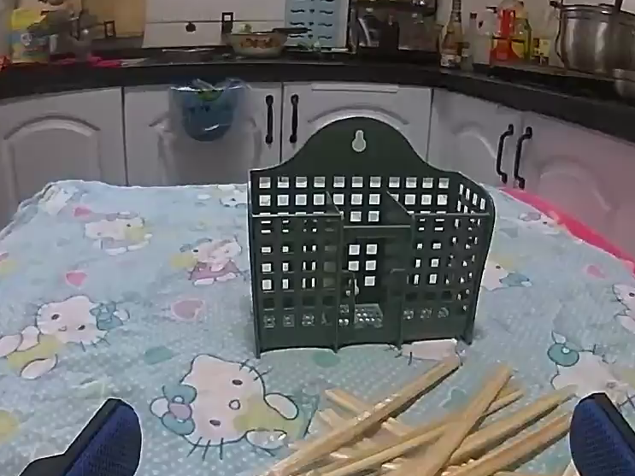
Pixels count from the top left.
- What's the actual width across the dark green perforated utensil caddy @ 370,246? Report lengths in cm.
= 17.7
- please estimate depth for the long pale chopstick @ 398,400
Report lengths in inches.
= 12.8
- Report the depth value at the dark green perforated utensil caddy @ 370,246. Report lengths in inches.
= 14.9
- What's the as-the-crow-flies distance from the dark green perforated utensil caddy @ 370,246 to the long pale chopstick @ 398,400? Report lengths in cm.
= 11.3
